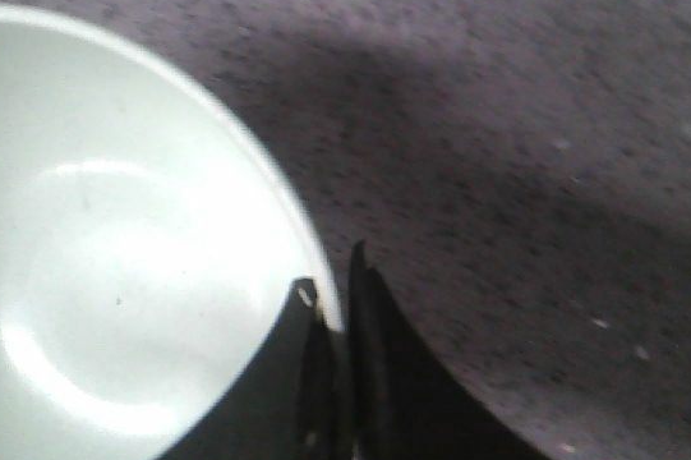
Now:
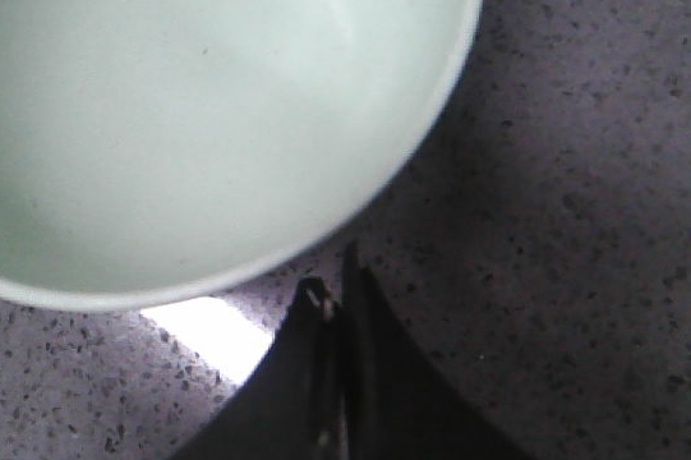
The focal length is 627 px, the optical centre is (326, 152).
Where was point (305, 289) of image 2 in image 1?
on the gripper
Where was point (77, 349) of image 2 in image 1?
out of view
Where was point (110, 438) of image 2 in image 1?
out of view
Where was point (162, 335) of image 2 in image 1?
out of view
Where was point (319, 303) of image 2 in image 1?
on the gripper
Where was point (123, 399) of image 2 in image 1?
out of view
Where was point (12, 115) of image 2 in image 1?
out of view
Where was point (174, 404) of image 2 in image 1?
out of view
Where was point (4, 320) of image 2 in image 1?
out of view
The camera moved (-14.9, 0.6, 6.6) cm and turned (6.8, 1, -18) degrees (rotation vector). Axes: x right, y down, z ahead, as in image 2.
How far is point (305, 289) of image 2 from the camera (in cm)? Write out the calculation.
Match in image 1: it moves with the camera, so can't triangulate
Depth by eye ≈ 10.5 cm
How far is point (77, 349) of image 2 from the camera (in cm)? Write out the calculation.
Match in image 1: out of view, so can't triangulate
Depth by eye ≈ 16.2 cm
